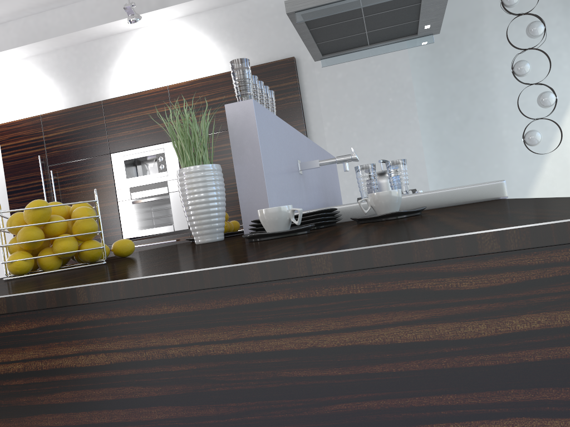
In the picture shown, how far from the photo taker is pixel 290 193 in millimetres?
1969

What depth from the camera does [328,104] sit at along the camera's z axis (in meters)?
4.97

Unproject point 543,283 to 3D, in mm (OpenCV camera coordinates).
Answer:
(232, 63, 442)

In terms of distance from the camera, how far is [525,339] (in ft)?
1.46

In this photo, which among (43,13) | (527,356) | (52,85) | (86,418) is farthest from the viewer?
(52,85)

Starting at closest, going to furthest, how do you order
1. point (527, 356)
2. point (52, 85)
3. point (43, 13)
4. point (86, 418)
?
1. point (527, 356)
2. point (86, 418)
3. point (43, 13)
4. point (52, 85)

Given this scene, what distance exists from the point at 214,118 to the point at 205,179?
3.78 metres

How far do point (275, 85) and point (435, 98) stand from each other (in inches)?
73.6

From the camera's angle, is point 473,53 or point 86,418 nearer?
point 86,418

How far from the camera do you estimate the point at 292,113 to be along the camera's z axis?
4992 mm

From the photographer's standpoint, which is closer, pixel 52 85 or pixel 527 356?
pixel 527 356

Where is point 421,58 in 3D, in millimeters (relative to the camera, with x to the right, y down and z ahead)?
(1541, -1756, 5590)

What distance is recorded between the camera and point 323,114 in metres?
4.98

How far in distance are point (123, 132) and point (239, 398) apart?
531cm

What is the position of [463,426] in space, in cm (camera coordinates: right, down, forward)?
(17, 20, 46)

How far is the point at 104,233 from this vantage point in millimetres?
5497

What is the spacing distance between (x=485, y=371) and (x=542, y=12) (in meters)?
5.95

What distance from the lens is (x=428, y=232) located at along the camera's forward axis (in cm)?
53

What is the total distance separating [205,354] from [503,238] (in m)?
0.31

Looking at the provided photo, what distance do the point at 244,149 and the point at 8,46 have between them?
16.6 feet

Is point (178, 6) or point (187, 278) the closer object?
point (187, 278)

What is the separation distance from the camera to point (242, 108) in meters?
1.63

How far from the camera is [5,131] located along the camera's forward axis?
576cm
